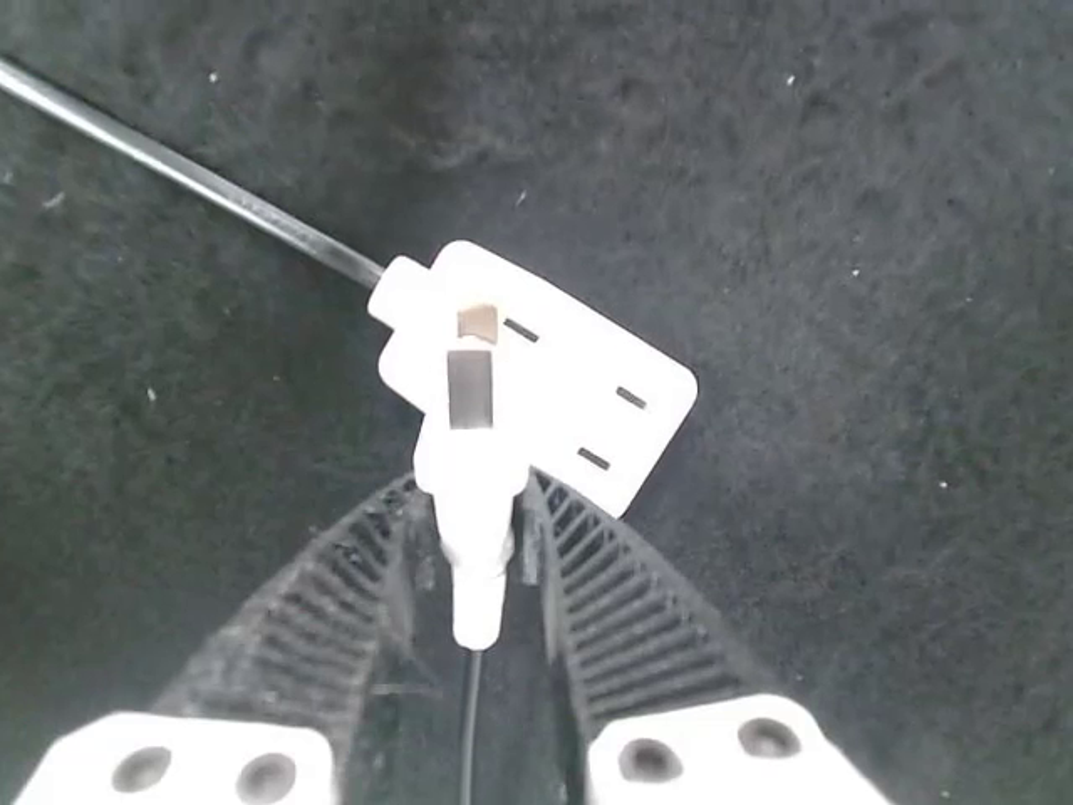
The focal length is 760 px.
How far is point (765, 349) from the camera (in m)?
0.14
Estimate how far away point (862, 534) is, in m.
0.15
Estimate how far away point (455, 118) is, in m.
0.14
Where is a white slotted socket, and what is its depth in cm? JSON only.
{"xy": [597, 406], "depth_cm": 12.5}
